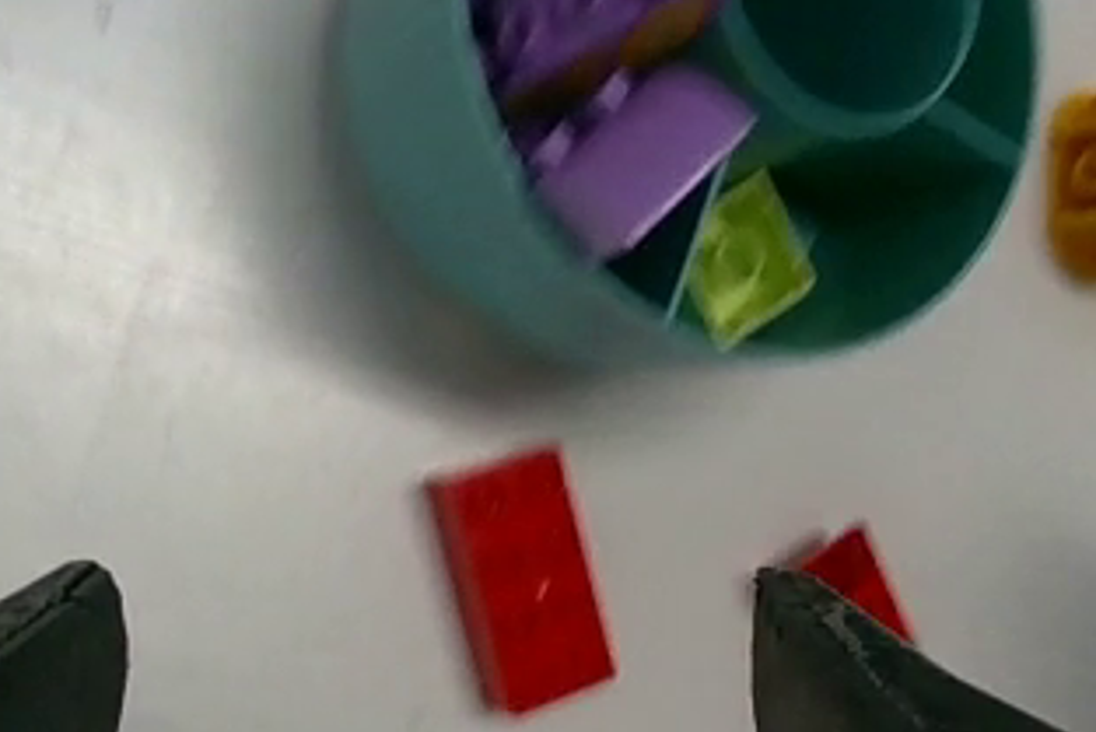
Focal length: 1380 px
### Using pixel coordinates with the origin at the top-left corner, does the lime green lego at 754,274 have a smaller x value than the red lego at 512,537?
no

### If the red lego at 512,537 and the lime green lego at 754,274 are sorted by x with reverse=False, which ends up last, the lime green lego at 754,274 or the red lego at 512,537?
the lime green lego

